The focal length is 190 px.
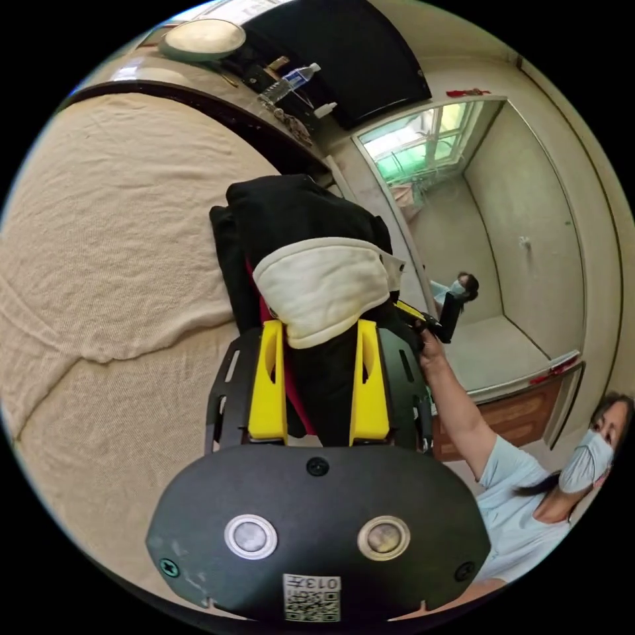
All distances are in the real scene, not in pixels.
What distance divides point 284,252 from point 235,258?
0.107 meters

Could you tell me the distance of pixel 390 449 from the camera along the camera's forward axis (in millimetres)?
49

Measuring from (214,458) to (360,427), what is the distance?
0.053m

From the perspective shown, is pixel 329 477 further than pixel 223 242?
No

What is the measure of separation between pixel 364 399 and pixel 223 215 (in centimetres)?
23.7

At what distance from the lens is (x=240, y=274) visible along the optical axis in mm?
179

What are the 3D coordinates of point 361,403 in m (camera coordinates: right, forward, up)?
(0.017, 0.072, -0.033)

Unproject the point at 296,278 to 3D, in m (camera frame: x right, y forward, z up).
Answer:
(-0.014, 0.104, 0.025)

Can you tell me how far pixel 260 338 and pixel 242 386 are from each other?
32 mm

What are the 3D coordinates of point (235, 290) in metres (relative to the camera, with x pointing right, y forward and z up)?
(-0.089, 0.181, 0.034)

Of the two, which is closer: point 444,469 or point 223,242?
point 444,469

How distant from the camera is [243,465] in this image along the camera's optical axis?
44mm

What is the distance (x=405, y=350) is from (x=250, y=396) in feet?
0.267

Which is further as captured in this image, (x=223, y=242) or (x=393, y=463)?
(x=223, y=242)

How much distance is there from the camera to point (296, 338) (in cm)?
10.8

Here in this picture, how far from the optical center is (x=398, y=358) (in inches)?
3.56

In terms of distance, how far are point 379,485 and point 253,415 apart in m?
0.052

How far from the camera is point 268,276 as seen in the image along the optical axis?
10.6cm

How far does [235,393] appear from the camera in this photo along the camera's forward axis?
0.241 feet

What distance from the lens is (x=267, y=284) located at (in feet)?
0.354

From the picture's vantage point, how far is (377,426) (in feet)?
0.207
